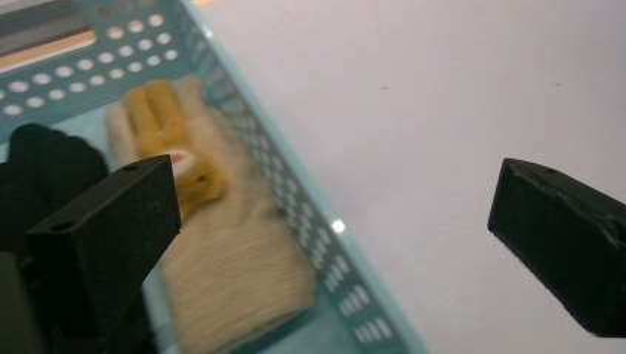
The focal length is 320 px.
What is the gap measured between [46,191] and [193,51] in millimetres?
135

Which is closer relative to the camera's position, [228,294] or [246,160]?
[228,294]

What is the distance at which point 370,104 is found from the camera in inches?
10.97

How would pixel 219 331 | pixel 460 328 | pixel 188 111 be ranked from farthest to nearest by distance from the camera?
pixel 188 111
pixel 460 328
pixel 219 331

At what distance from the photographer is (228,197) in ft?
0.594

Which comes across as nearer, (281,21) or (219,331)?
(219,331)

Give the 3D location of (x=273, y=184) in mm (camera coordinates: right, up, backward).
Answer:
(-24, -4, -191)

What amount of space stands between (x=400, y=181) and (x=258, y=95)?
13.9 centimetres

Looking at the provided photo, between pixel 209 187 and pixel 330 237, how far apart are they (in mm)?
74

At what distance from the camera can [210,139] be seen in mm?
205

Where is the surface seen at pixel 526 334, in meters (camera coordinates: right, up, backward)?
(0.131, -0.096, -0.195)

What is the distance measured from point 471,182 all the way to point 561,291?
0.624ft

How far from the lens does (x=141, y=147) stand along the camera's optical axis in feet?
0.650

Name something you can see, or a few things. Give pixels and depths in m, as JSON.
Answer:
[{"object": "basket", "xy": [311, 243], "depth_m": 0.174}, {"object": "glove", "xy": [230, 271], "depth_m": 0.168}]

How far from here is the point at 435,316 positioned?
0.650 ft

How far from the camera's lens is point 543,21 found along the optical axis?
1.133ft

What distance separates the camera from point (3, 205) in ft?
0.590

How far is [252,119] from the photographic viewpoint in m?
0.175
